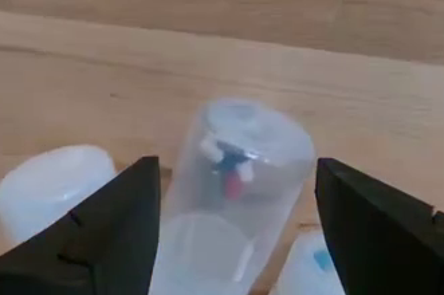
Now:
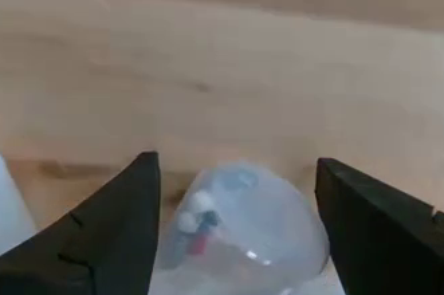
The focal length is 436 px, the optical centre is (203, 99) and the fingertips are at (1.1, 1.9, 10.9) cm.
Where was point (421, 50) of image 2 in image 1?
[440, 80]
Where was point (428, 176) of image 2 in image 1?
out of view
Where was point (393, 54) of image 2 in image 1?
[416, 83]
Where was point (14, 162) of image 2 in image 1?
[119, 162]
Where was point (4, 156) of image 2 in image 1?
[113, 157]
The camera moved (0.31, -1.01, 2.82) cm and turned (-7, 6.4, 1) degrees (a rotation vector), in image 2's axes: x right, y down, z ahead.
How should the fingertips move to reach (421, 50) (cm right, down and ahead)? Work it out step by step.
In image 1: (440, 80)
Lens distortion: small
With the camera's turn undone = (440, 80) rotated by (7, -6.4, -1) degrees = (382, 25)
Shift in x = 382 - 421 = -39 px
Pixels from centre = 382 - 203 = 179 px
Depth = (focal length * move right - pixels from centre * move ahead) / shift = (436 * 0.31 - 179 * 2.82) / (-39) = (135.16 - 504.78) / (-39) = -369.62 / (-39) = 9.5 cm
Right of the camera = (x - centre x) * depth / focal length = (421 - 203) * 9.5 / 436 = 4.8 cm
Down from the camera = (y - centre y) * depth / focal length = (50 - 99) * 9.5 / 436 = -1.1 cm
From the fingertips = (right, down, depth) - fingertips = (4.8, -1.1, 9.5) - (1.1, 1.9, 10.9) = (3.7, -3.0, -1.4) cm
Is that point where the fingertips would close? no
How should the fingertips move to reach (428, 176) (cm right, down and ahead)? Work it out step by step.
In image 1: out of view, so can't triangulate
Depth by eye ≈ 11.1 cm
Right of the camera = (x - centre x) * depth / focal length = (428 - 203) * 11.1 / 436 = 5.7 cm
Down from the camera = (y - centre y) * depth / focal length = (176 - 99) * 11.1 / 436 = 2.0 cm
From the fingertips = (right, down, depth) - fingertips = (5.7, 2.0, 11.1) - (1.1, 1.9, 10.9) = (4.6, 0.1, 0.2) cm
Is that point where the fingertips would close? maybe
